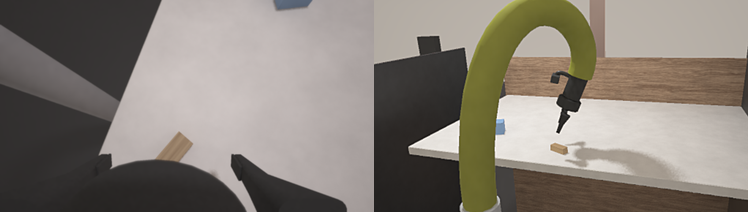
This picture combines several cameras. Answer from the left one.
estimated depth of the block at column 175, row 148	20 cm
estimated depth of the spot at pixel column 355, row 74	23 cm
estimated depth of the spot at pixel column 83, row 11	135 cm
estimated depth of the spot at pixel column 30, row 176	105 cm
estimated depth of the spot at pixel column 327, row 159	20 cm
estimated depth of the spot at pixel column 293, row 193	8 cm
